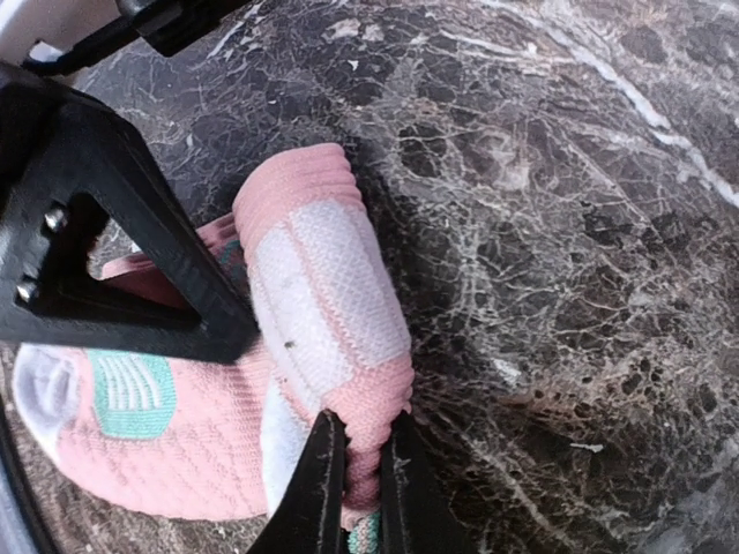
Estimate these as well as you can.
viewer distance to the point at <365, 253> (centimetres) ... 9.1
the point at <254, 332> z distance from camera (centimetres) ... 10.8
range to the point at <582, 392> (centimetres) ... 8.3
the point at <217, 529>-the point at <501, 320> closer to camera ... point at <501, 320>
